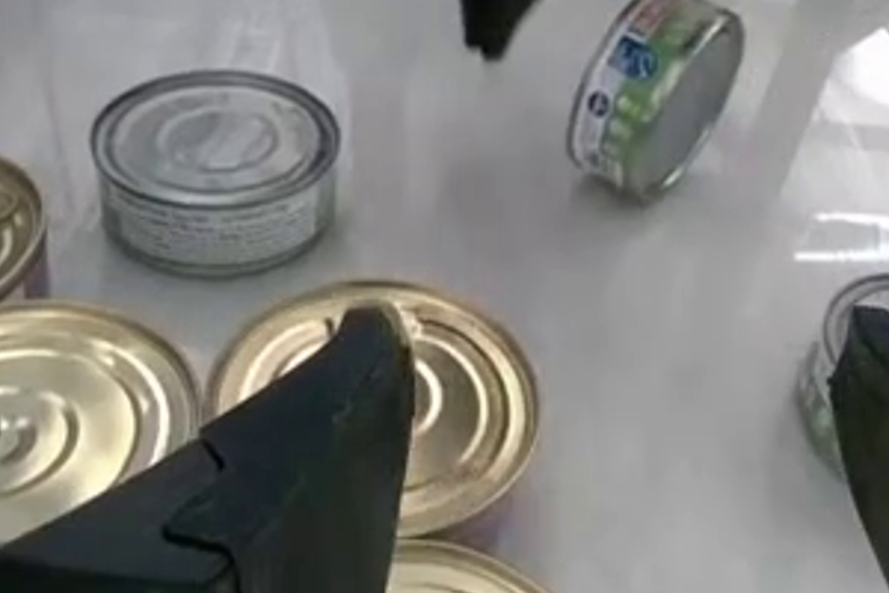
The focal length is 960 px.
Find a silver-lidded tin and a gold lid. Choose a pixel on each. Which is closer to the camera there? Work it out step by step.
Silver-lidded tin: pixel (214, 140), depth ≈ 34.5 cm
Gold lid: pixel (31, 398), depth ≈ 23.2 cm
Depths: 23.2 < 34.5
Closer to the camera: gold lid
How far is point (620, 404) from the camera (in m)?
0.321
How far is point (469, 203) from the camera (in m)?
0.395
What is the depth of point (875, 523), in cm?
9.4
